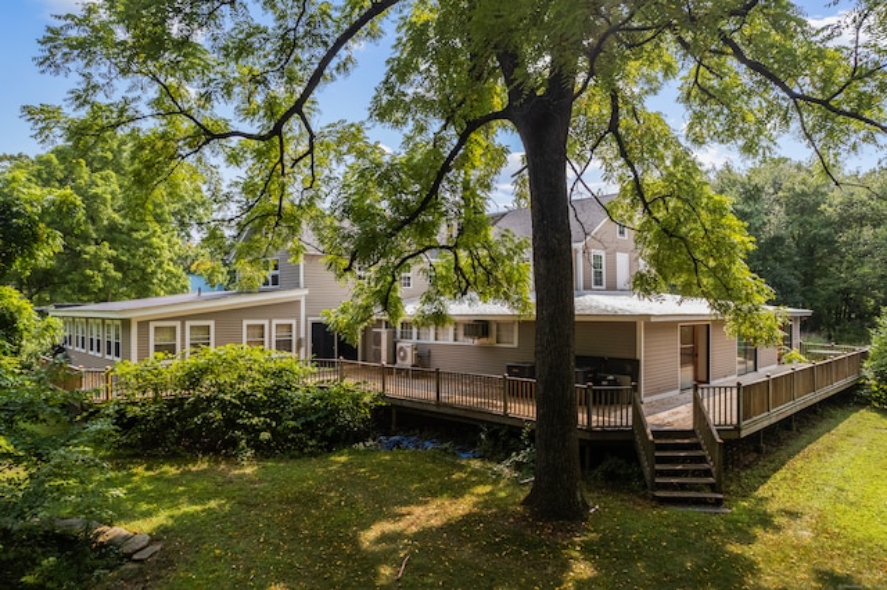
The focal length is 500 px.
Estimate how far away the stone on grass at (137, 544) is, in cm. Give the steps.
Edge pixels: (121, 551), (149, 535)
Real size: about 39.8 cm
Size in the image = sqrt((149 - 121)^2 + (551 - 535)^2) = 32 px
Distance = focal length * real size / size in the image = 500 * 39.8 / 32 = 621.9 cm
